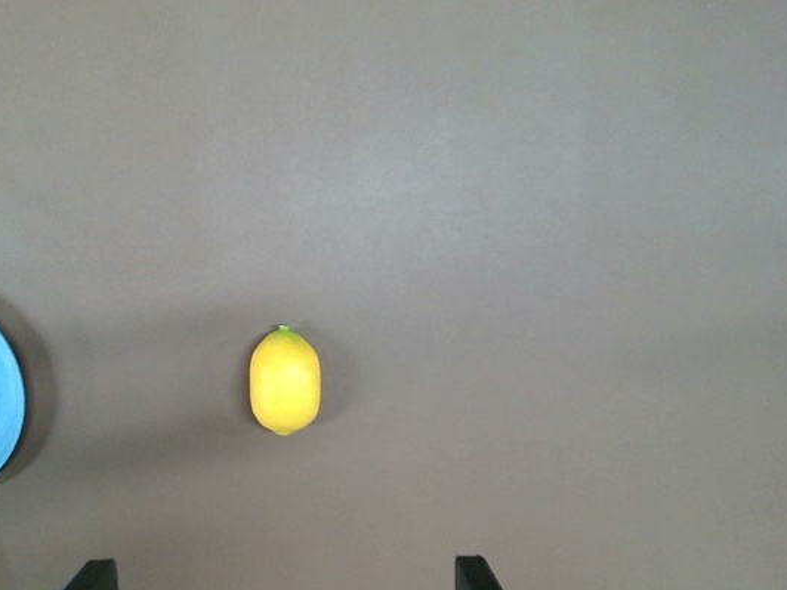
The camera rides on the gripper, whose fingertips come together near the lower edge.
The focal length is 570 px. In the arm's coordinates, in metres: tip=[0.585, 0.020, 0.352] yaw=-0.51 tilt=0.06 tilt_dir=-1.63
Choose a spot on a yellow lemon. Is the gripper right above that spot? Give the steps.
Yellow lemon: at (284, 363)
Spot straight below the gripper: (299, 369)
Error right in the picture: about -0.012 m
Error up in the picture: about 0.005 m
Picture right, in the arm's axes = (cos(yaw), sin(yaw)) = (cos(-0.51), sin(-0.51)) = (0.873, -0.488)
Picture up, in the arm's axes = (-sin(yaw), cos(yaw)) = (0.488, 0.873)
Move = error right * picture right + error up * picture up = -0.012 * (0.873, -0.488) + 0.005 * (0.488, 0.873) = (-0.008, 0.010) m
Target = tip + move = (0.585, 0.020) + (-0.008, 0.010) = (0.577, 0.030) m
Length of the move = sqrt((-0.008)^2 + 0.010^2) = 0.013 m
Lined up (within 0.02 m)? 0.013 < 0.02, so yes
